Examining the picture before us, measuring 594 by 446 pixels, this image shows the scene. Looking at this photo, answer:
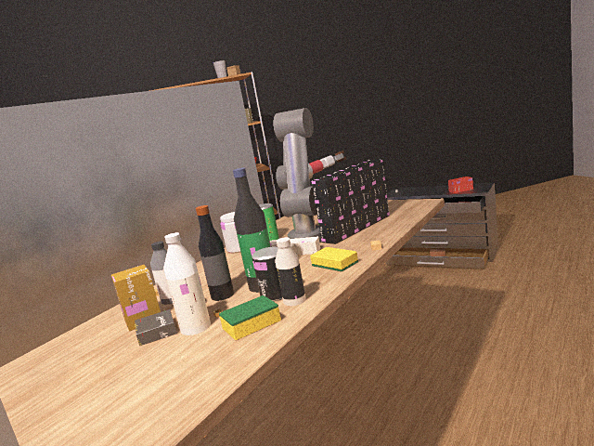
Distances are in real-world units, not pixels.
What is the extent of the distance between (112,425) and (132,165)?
1016 mm

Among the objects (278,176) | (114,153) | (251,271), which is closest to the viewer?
(251,271)

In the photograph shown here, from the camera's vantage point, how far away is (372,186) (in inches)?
57.11

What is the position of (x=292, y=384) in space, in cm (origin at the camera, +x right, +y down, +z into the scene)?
(-1.8, 69.7, 193.5)

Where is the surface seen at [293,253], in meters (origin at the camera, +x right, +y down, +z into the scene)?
(-0.007, 0.066, 0.975)

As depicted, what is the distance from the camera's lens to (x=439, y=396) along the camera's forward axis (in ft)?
5.634

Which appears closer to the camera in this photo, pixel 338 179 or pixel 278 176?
pixel 338 179

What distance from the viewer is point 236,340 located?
2.895ft

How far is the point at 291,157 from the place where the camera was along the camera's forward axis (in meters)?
1.352

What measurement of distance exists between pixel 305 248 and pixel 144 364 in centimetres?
58.3

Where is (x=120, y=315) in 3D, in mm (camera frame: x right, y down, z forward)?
(-443, 232, 1102)

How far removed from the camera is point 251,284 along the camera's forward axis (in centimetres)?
109.8

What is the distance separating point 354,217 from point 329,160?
38.5 centimetres

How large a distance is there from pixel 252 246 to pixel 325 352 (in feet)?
4.039

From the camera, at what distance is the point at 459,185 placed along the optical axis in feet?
9.163

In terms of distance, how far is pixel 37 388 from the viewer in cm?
83.0

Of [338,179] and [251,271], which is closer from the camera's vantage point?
[251,271]

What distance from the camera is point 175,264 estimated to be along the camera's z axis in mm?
900

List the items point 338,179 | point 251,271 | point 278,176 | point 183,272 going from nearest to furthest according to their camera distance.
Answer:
point 183,272 < point 251,271 < point 338,179 < point 278,176

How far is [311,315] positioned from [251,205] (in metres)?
0.296

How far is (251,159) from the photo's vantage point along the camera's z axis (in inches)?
80.09

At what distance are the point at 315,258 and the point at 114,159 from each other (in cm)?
77.5
